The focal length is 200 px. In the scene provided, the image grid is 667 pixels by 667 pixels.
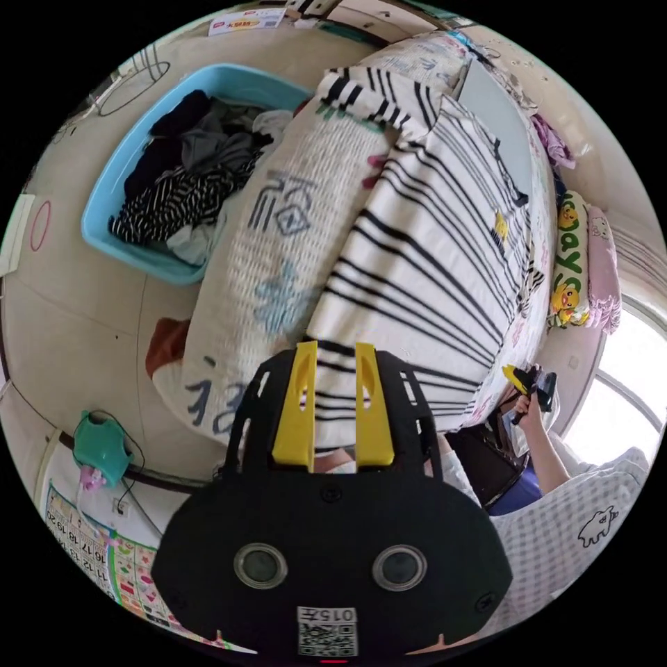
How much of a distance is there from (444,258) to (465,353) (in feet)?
0.70

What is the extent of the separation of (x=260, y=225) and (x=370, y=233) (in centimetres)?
11.4

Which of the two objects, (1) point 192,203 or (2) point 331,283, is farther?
(1) point 192,203

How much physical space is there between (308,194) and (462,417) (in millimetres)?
621

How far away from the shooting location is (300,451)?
0.206 feet

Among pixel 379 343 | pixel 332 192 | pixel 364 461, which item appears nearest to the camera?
pixel 364 461

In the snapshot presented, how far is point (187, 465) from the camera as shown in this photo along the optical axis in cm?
77.3

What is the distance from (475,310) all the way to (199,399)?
460 mm

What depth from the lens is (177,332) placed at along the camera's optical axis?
0.964 ft

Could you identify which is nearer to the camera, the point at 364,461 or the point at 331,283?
the point at 364,461

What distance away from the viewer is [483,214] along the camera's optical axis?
24.7cm

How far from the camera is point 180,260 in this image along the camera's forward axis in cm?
36.4

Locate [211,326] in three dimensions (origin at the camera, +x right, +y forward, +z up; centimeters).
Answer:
(-12.8, 17.8, 1.4)

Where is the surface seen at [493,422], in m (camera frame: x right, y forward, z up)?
(0.844, 0.786, -0.433)

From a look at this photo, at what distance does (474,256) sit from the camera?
0.27m

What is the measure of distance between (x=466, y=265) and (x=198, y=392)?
421 mm

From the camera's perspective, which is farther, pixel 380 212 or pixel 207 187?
pixel 207 187

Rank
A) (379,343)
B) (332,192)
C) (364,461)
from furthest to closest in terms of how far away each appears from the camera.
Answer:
(379,343), (332,192), (364,461)

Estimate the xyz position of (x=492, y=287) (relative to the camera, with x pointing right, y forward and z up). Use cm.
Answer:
(33.1, 32.4, 11.1)

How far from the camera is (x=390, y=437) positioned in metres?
0.07

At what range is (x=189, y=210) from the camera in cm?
29.7

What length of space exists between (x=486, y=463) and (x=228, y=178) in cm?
173.7

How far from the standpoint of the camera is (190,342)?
0.625 feet
